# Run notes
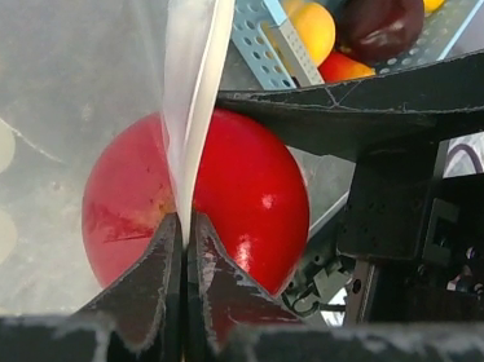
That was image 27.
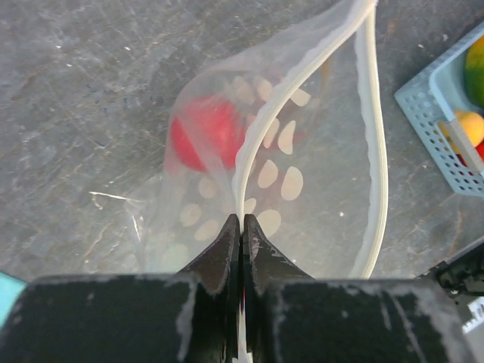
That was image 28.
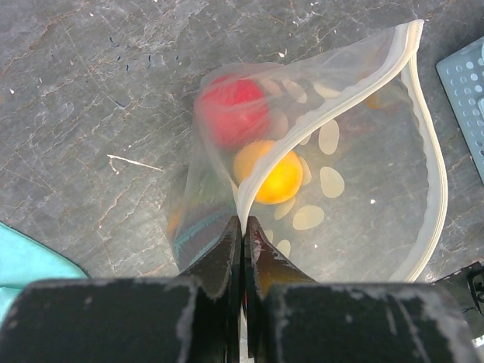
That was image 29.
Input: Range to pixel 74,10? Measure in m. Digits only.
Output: 0.337
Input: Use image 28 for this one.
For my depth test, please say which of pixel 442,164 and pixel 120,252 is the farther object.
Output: pixel 442,164
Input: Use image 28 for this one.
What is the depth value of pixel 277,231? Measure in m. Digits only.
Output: 0.407
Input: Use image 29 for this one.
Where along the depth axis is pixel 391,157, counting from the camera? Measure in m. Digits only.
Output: 0.397
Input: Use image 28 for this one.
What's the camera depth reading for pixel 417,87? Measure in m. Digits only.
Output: 0.377
